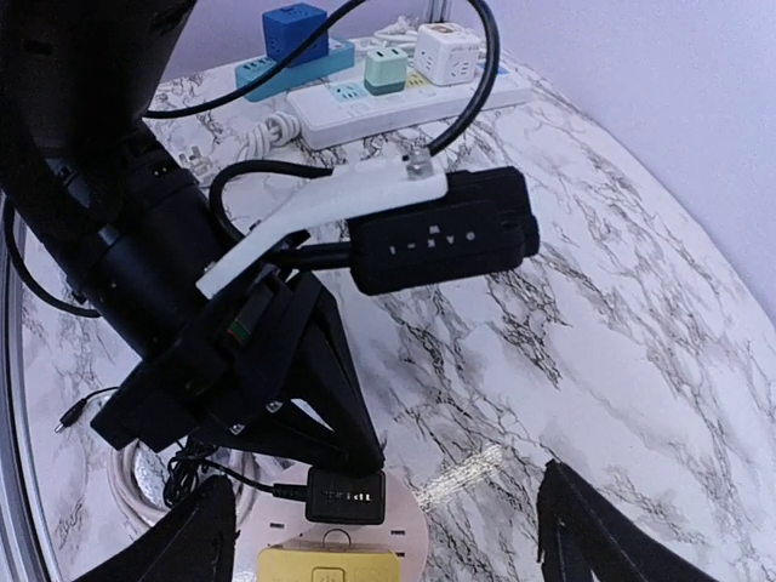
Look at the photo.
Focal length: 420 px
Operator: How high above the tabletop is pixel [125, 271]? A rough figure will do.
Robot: 175 millimetres
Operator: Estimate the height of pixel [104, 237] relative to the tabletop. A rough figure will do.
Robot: 183 millimetres
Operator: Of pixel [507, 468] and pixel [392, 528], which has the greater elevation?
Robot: Pixel [392, 528]
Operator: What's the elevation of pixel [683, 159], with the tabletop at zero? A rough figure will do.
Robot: 45 millimetres
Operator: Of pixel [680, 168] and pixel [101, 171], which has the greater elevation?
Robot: Pixel [101, 171]
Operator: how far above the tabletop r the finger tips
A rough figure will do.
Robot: 163 millimetres
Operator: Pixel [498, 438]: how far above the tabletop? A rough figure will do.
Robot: 0 millimetres
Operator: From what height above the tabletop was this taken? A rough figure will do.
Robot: 269 millimetres
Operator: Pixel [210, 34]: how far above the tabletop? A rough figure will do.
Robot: 23 millimetres
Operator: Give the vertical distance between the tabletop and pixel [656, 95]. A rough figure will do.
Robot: 87 millimetres
